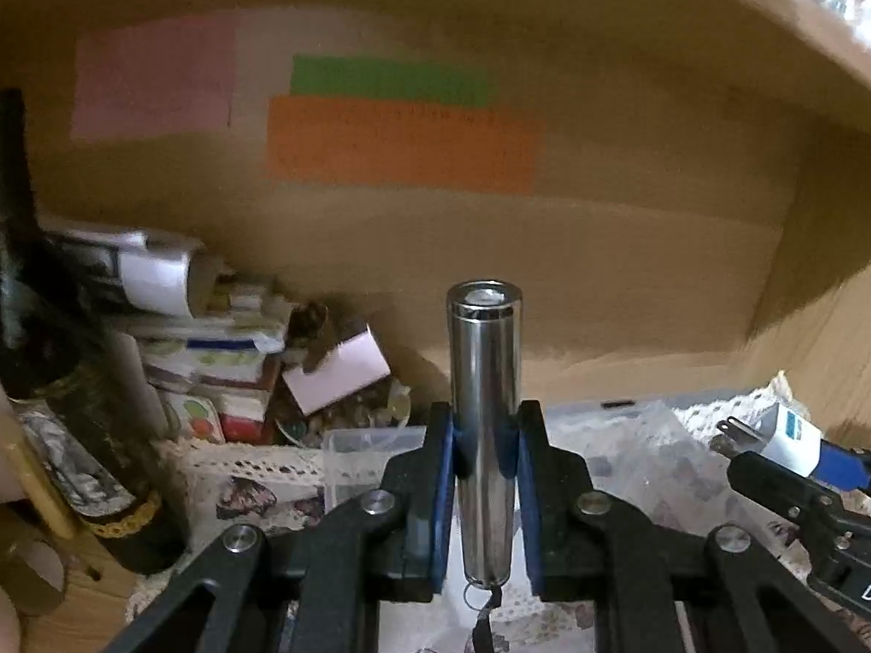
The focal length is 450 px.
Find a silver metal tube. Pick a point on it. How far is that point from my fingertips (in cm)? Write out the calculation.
Where the fingertips would meet: pixel (486, 420), depth ≈ 13.1 cm
Silver metal tube: pixel (480, 309), depth ≈ 9.4 cm
Ahead = object depth − fingertip depth = 9.4 − 13.1 = -3.7 cm
Right of the fingertips ≈ -0.1 cm
Down from the fingertips ≈ -3.3 cm
Straight-line distance = √(ahead² + right² + down²) = √((-3.7)² + (-0.1)² + (-3.3)²) = 5.0 cm
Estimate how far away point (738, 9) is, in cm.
11.7
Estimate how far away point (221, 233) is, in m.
0.302
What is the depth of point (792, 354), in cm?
42.3
